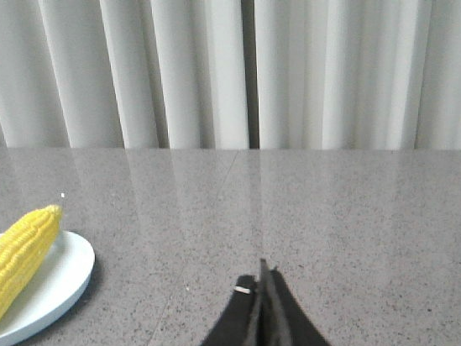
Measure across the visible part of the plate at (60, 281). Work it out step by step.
Real size ≈ 13.2 cm
Edge pixels: (11, 345), (87, 240)
Size in pixels = sqrt((87 - 11)^2 + (345 - 240)^2) = 130 px
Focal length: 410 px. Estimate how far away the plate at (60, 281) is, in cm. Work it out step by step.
Distance = focal length * real size / size in pixels = 410 * 13.2 / 130 = 41.6 cm
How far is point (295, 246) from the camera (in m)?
0.466
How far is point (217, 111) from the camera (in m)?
0.764
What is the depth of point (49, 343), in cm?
35.0
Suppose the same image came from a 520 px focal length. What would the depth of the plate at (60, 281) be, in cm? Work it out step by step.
Distance = focal length * real size / size in pixels = 520 * 13.2 / 130 = 52.8 cm
